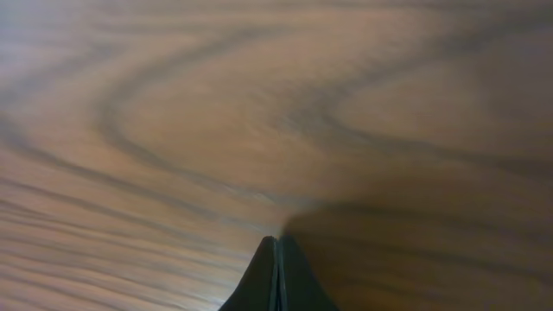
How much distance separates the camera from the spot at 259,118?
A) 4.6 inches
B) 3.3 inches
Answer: A)
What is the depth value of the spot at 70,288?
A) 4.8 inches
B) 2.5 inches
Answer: A)
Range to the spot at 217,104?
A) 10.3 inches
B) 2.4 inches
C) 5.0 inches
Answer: C)
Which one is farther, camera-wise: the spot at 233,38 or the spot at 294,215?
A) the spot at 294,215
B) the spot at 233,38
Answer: B)
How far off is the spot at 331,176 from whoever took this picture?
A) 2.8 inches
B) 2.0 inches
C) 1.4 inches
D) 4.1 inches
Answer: D)
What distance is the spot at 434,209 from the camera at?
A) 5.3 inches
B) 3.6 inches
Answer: B)
